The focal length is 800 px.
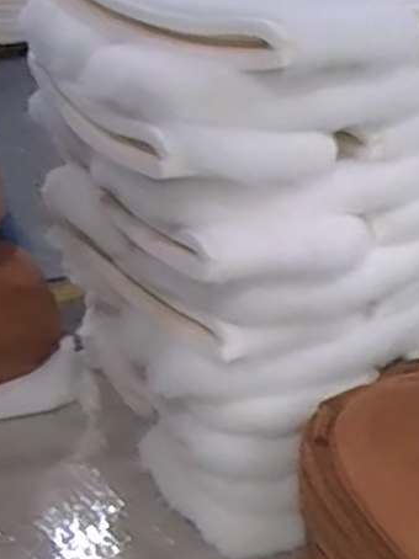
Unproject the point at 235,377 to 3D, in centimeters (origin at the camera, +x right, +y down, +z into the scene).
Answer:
(2.8, 10.2, 86.4)

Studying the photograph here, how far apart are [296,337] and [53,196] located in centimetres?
38.5

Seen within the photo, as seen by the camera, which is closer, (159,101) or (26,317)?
(159,101)

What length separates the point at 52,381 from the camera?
3.836 feet

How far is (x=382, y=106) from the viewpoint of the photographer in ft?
2.617

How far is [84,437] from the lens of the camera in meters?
1.151

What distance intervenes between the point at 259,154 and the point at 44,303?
553 mm

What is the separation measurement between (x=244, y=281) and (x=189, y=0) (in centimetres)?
43.5

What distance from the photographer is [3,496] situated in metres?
1.044

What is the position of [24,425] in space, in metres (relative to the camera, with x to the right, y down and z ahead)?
(-0.258, 0.201, 1.156)

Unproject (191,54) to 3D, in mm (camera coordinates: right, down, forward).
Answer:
(-17, -210, 732)

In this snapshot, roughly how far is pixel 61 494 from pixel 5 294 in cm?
28.9

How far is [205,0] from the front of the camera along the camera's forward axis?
1.019 metres

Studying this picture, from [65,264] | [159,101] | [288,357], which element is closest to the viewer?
[159,101]

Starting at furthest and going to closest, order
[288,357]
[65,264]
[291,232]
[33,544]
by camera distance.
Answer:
[65,264] > [33,544] > [288,357] > [291,232]

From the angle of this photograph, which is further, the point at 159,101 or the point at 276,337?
the point at 276,337

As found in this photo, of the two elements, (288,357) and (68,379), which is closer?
(288,357)

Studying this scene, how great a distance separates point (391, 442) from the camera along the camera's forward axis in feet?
2.688

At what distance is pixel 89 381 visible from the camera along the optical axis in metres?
1.273

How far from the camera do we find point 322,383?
930 mm

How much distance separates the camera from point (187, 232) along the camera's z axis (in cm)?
77.5

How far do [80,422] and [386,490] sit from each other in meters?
0.518

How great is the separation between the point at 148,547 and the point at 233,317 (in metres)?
0.345
